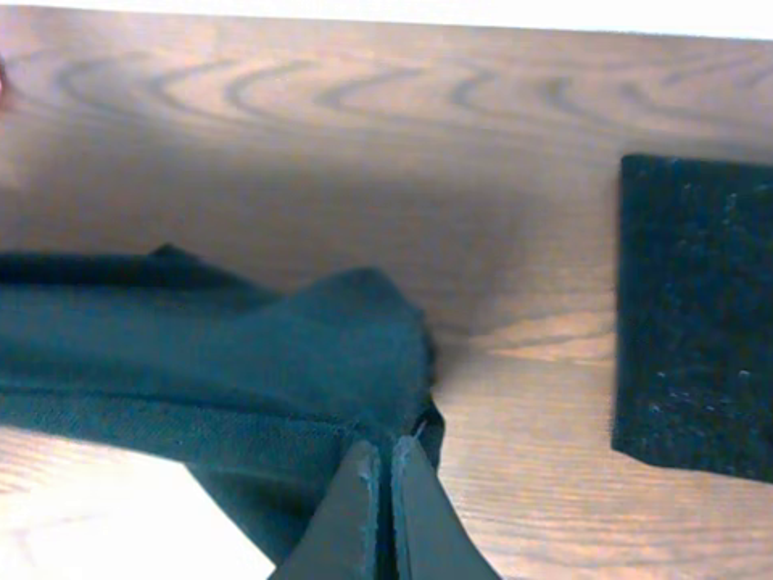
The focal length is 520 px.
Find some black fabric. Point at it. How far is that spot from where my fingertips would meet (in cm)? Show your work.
Where the fingertips would meet: pixel (385, 479), depth ≈ 9.5 cm
Black fabric: pixel (762, 281), depth ≈ 40.1 cm
Ahead = object depth - fingertip depth = 40.1 - 9.5 = 30.6 cm
Right of the fingertips ≈ 29.1 cm
Down from the fingertips ≈ -4.0 cm
Distance = sqrt(ahead^2 + right^2 + down^2) = sqrt(30.6^2 + 29.1^2 + (-4.0)^2) = 42.4 cm
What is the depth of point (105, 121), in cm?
56.9
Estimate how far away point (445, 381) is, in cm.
46.9
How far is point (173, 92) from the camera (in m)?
0.57
